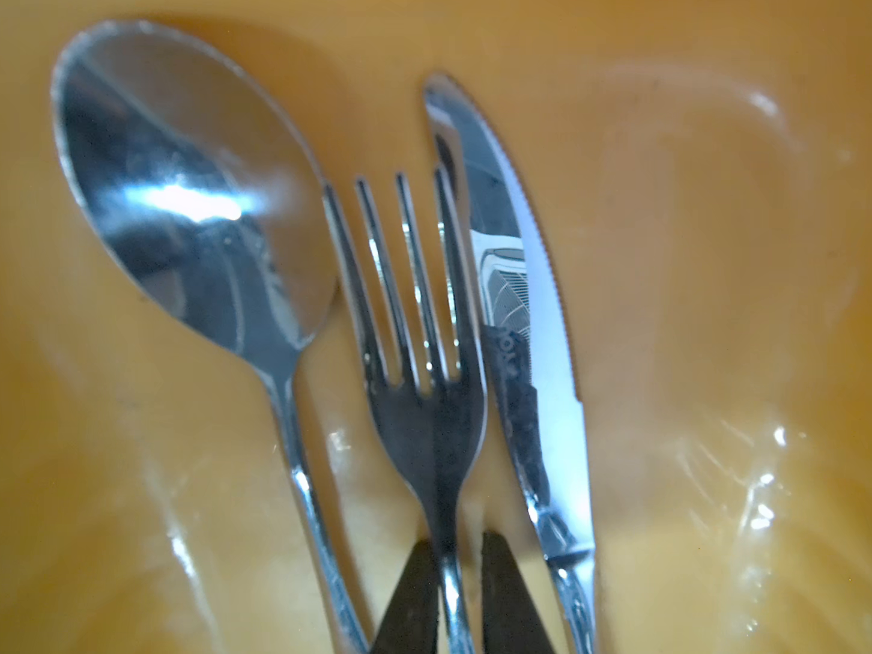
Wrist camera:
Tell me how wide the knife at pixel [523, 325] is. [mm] 15 mm or so.
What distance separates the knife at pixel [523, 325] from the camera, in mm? Its depth is about 71 mm.
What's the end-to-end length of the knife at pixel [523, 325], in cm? Looks like 11.9 cm.
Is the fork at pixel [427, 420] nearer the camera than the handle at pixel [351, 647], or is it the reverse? The fork is the nearer one.
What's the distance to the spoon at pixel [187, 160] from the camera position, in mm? Depth: 58 mm.
